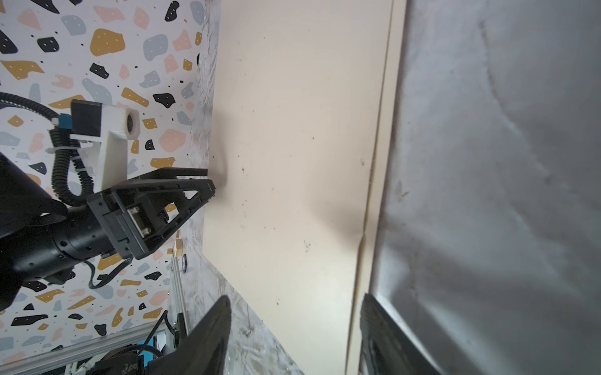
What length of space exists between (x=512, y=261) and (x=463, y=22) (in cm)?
8.0

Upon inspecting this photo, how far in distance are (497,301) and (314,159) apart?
9.7 centimetres

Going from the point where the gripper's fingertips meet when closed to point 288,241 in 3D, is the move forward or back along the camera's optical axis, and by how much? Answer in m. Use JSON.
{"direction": "forward", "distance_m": 0.056}

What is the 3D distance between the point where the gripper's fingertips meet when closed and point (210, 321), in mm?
35

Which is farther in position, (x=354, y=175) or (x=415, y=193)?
(x=354, y=175)

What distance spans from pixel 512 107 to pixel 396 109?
0.126 feet

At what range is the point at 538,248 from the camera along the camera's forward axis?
2.43 inches

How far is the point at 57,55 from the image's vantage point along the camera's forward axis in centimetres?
39.5

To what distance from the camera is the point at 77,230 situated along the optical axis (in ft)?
0.690

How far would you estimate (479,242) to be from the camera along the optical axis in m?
0.072

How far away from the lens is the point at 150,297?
67.8 centimetres

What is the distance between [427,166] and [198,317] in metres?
0.434

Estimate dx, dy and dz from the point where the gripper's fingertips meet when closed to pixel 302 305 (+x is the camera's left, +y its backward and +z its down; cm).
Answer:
(-0.5, -4.5, 2.3)

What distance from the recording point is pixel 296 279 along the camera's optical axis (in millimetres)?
143

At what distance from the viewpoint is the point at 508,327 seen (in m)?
0.066

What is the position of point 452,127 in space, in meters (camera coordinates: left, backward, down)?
(-0.059, -0.079, -0.021)

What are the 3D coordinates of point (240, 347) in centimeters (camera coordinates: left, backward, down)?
(6.1, -23.0, 16.5)

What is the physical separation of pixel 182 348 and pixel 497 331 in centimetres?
10.0

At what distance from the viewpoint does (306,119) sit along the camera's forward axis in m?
0.137

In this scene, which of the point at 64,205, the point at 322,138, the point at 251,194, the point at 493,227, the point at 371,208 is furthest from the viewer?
the point at 64,205

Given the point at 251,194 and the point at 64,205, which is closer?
the point at 251,194

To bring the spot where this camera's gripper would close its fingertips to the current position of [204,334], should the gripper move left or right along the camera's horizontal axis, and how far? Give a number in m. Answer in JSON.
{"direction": "left", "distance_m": 0.029}

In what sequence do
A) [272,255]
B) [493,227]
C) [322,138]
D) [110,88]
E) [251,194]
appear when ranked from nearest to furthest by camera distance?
1. [493,227]
2. [322,138]
3. [272,255]
4. [251,194]
5. [110,88]

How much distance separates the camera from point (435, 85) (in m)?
0.084

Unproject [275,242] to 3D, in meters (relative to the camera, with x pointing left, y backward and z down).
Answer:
(0.016, -0.162, 0.041)

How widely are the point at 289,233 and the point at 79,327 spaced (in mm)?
837

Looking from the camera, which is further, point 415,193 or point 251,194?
point 251,194
